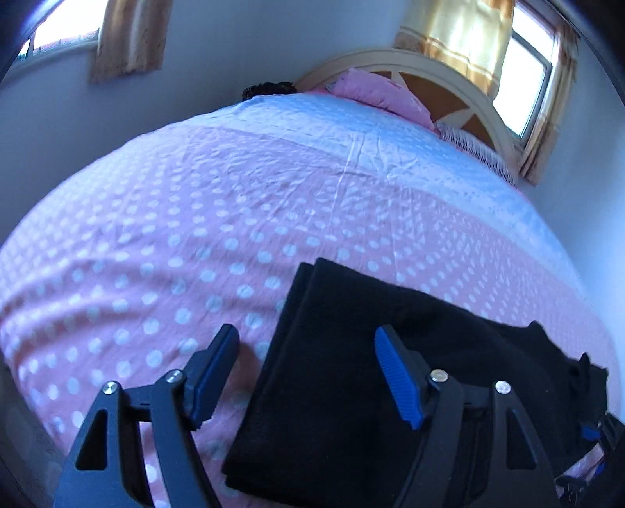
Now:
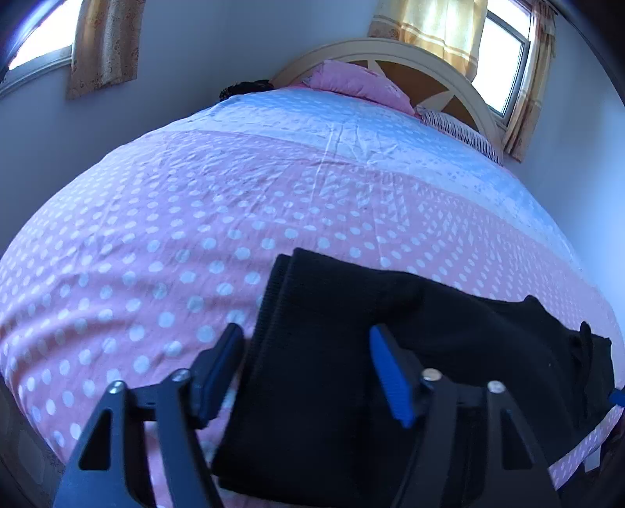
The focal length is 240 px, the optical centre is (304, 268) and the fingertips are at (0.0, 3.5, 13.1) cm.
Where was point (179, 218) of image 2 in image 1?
[202, 215]
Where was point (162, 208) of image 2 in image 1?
[184, 203]
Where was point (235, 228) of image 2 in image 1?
[258, 231]
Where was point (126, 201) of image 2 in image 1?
[147, 192]
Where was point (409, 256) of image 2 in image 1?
[423, 274]
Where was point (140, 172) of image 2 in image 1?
[162, 163]
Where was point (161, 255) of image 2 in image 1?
[181, 251]
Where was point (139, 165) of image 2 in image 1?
[161, 157]
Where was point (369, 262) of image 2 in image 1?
[386, 277]
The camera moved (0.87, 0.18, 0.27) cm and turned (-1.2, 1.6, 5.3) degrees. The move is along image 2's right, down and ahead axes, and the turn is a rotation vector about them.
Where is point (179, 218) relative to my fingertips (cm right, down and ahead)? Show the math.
Match in image 1: (202, 215)
Lens distortion: too large to triangulate
Depth by eye ≈ 16.3 cm
Right of the camera ≈ -9.5 cm
Down from the camera ≈ -3.8 cm
From the fingertips = (right, down, depth) - fingertips = (-9.5, -3.8, 16.3) - (0.0, 3.5, 13.1) = (-9.5, -7.3, 3.2) cm
Would the fingertips close on that exact spot? no
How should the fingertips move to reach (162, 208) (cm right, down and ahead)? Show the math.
Match in image 1: (184, 203)
Lens distortion: too large to triangulate
Depth by eye ≈ 16.8 cm
Right of the camera ≈ -11.7 cm
Down from the camera ≈ -4.9 cm
From the fingertips = (right, down, depth) - fingertips = (-11.7, -4.9, 16.8) - (0.0, 3.5, 13.1) = (-11.7, -8.4, 3.7) cm
Would the fingertips close on that exact spot? no
